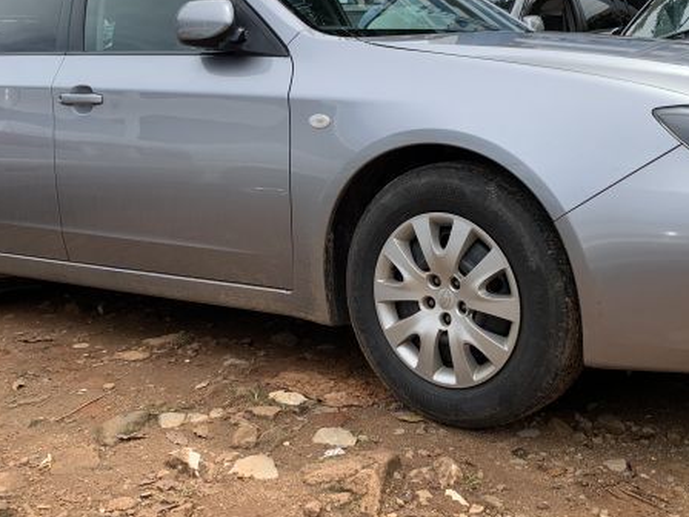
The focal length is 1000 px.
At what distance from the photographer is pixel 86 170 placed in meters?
3.64

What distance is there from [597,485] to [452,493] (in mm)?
370

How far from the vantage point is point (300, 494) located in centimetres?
258

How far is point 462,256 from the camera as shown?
2.71 meters

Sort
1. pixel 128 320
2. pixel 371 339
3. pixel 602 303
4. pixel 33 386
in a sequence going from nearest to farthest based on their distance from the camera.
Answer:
pixel 602 303 < pixel 371 339 < pixel 33 386 < pixel 128 320

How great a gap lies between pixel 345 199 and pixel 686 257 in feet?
3.45

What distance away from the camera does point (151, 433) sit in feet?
10.0

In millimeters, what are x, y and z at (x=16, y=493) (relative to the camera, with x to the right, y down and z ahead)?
(-865, 618, 2707)

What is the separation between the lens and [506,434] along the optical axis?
282cm

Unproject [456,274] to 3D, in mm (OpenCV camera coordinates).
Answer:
(305, 44, 2726)

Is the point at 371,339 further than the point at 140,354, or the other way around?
the point at 140,354

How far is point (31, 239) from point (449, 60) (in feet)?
6.52

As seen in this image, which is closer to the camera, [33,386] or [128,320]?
[33,386]

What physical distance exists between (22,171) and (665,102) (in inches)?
98.9

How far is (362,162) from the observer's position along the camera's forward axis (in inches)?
114

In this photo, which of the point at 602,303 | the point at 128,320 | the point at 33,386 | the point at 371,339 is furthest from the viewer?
the point at 128,320

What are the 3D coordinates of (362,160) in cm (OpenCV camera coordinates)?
(5, -28, 289)

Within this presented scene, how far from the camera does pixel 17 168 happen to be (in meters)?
3.93

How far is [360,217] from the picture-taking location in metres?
3.02

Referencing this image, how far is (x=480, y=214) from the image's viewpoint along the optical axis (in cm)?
265

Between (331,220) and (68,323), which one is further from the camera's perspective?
(68,323)

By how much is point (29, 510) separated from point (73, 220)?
4.61 feet

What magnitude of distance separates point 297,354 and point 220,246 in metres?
0.58
